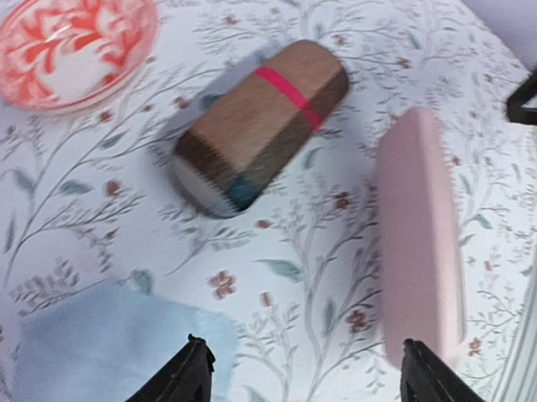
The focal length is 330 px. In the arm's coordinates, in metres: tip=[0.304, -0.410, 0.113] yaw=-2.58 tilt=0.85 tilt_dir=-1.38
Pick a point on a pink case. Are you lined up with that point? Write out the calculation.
Pink case: pixel (424, 293)
Spot straight below the gripper: (241, 329)
Gap right in the picture: about 0.085 m
Gap up in the picture: about 0.020 m
Picture right, in the arm's axes = (cos(yaw), sin(yaw)) = (cos(-2.58), sin(-2.58)) = (-0.846, -0.533)
Picture up, in the arm's axes = (-sin(yaw), cos(yaw)) = (0.533, -0.846)
Move = gap right * picture right + gap up * picture up = 0.085 * (-0.846, -0.533) + 0.020 * (0.533, -0.846) = (-0.061, -0.062) m
New position = tip + move = (0.304, -0.410) + (-0.061, -0.062) = (0.243, -0.472) m
Distance to move = sqrt((-0.061)^2 + (-0.062)^2) = 0.087 m
Lined up (within 0.02 m)? 0.087 >= 0.02, so no
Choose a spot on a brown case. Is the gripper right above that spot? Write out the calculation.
Brown case: pixel (235, 149)
Spot straight below the gripper: (241, 329)
Gap right in the picture: about -0.014 m
Gap up in the picture: about 0.101 m
Picture right, in the arm's axes = (cos(yaw), sin(yaw)) = (cos(-2.58), sin(-2.58)) = (-0.846, -0.533)
Picture up, in the arm's axes = (-sin(yaw), cos(yaw)) = (0.533, -0.846)
Move = gap right * picture right + gap up * picture up = -0.014 * (-0.846, -0.533) + 0.101 * (0.533, -0.846) = (0.066, -0.078) m
New position = tip + move = (0.304, -0.410) + (0.066, -0.078) = (0.370, -0.488) m
Distance to move = sqrt(0.066^2 + (-0.078)^2) = 0.102 m
Lined up (within 0.02 m)? 0.102 >= 0.02, so no
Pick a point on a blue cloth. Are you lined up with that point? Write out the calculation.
Blue cloth: pixel (90, 350)
Spot straight below the gripper: (241, 329)
Gap right in the picture: about -0.095 m
Gap up in the picture: about -0.021 m
Picture right, in the arm's axes = (cos(yaw), sin(yaw)) = (cos(-2.58), sin(-2.58)) = (-0.846, -0.533)
Picture up, in the arm's axes = (-sin(yaw), cos(yaw)) = (0.533, -0.846)
Move = gap right * picture right + gap up * picture up = -0.095 * (-0.846, -0.533) + (-0.021) * (0.533, -0.846) = (0.069, 0.068) m
New position = tip + move = (0.304, -0.410) + (0.069, 0.068) = (0.373, -0.342) m
Distance to move = sqrt(0.069^2 + 0.068^2) = 0.097 m
Lined up (within 0.02 m)? 0.097 >= 0.02, so no
